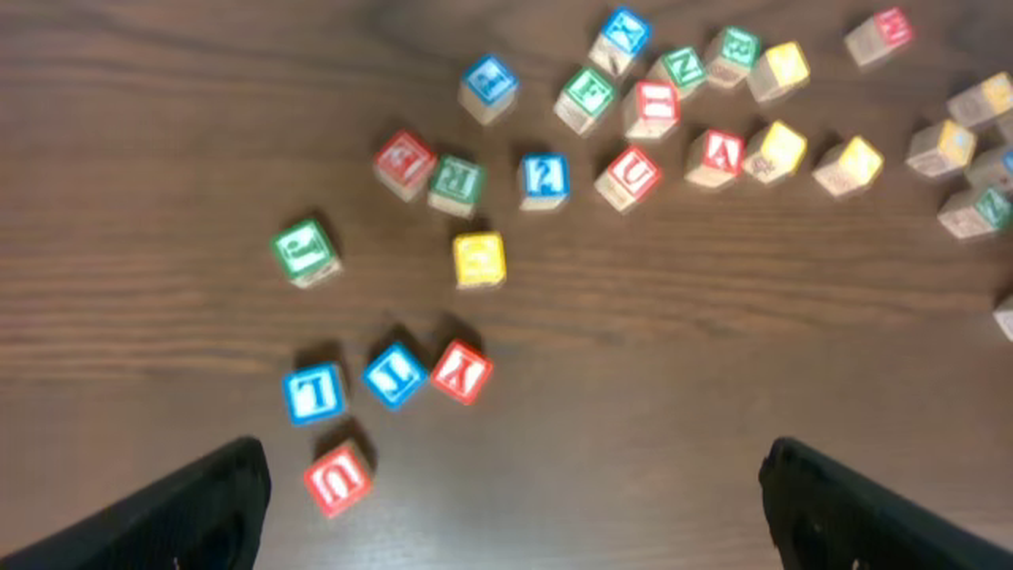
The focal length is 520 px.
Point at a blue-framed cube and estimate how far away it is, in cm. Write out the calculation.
Pixel: (543, 167)
Opposite edges: (521, 182), (569, 182)
Span in pixels = 569 - 521 = 48 px
Real span ≈ 3.3 cm
Distance from the camera = focal length · real span / span in pixels = 520 · 3.3 / 48 = 35.8 cm
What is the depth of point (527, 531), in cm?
34.6
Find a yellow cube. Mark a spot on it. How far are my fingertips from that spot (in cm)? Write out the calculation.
Where the fingertips would meet: pixel (504, 467), depth ≈ 9.5 cm
Yellow cube: pixel (480, 262), depth ≈ 33.6 cm
Forward = object depth - fingertip depth = 33.6 - 9.5 = 24.1 cm
Right of the fingertips ≈ -1.8 cm
Down from the fingertips ≈ -4.9 cm
Straight-line distance = √(forward² + right² + down²) = √(24.1² + (-1.8)² + (-4.9)²) = 24.7 cm
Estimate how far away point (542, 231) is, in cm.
37.9
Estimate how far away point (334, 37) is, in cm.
37.5
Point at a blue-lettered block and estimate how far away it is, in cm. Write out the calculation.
Pixel: (314, 395)
Opposite edges: (286, 401), (340, 387)
Span in pixels = √((340 - 286)² + (401 - 387)²) = 56 px
Real span ≈ 3.2 cm
Distance from the camera = focal length · real span / span in pixels = 520 · 3.2 / 56 = 29.7 cm
